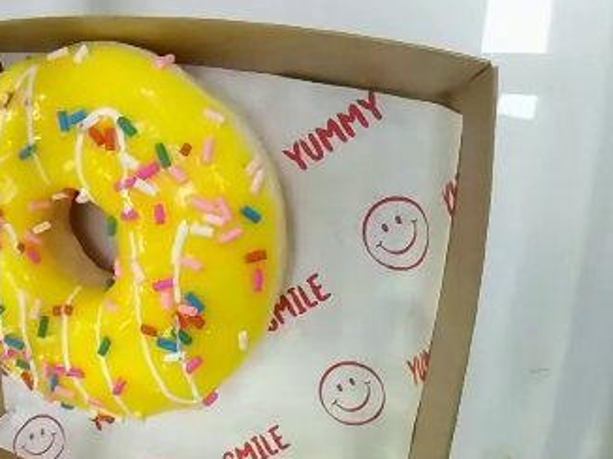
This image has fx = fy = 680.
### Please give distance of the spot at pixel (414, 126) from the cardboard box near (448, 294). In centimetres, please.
4.0 centimetres.

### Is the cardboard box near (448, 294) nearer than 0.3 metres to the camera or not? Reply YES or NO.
YES.

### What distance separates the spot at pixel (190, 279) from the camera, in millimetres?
141 millimetres.

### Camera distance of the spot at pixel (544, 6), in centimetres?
14.4 centimetres.

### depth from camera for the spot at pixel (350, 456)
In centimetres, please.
17.9 centimetres.

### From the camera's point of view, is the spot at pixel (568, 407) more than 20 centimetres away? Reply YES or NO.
NO.

